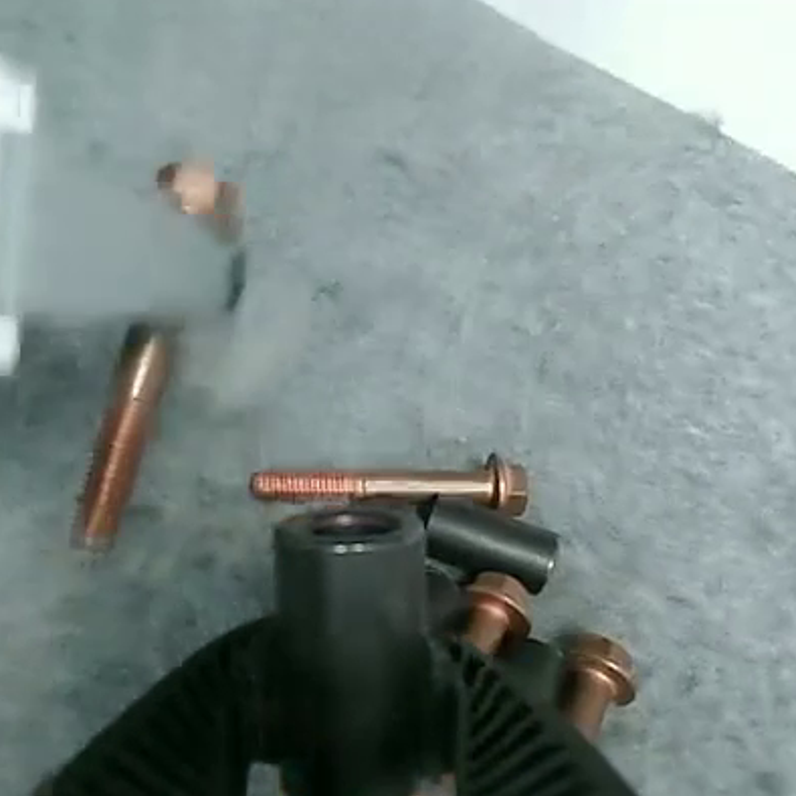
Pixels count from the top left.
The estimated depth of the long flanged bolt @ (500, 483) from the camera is 23.9 centimeters.
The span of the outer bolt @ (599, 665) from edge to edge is 1.6 centimeters.
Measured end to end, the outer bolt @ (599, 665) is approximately 2.4 centimeters.
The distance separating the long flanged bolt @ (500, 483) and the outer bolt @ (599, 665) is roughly 5.4 centimeters.
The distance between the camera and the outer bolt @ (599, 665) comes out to 21.0 centimeters.
